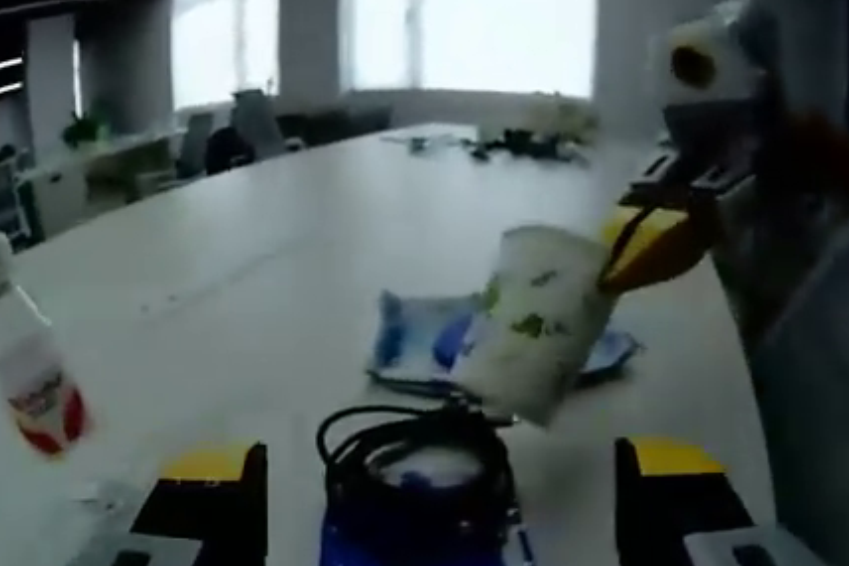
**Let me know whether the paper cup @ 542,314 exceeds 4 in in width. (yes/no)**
No

